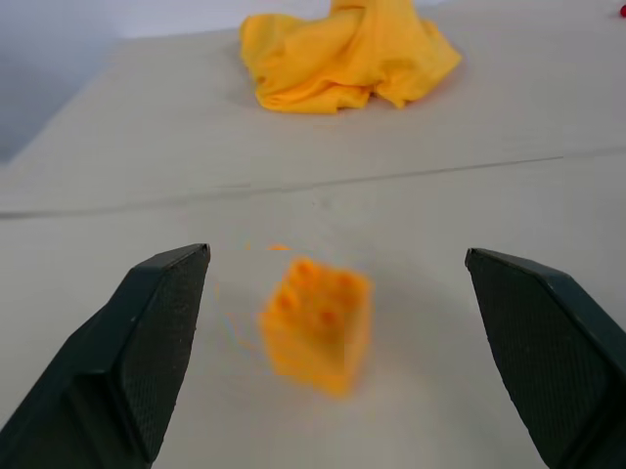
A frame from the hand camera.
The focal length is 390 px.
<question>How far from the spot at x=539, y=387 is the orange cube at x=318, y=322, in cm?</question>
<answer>Just about 10.8 cm.</answer>
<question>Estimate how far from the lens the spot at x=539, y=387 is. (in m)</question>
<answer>Depth: 0.071 m.</answer>
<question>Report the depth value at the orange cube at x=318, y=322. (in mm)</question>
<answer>It's 171 mm away.</answer>
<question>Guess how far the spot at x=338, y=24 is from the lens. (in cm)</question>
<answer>That's 33.7 cm.</answer>
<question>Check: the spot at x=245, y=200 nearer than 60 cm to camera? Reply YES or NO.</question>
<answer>YES</answer>
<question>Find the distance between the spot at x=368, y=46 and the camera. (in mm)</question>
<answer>327 mm, roughly.</answer>
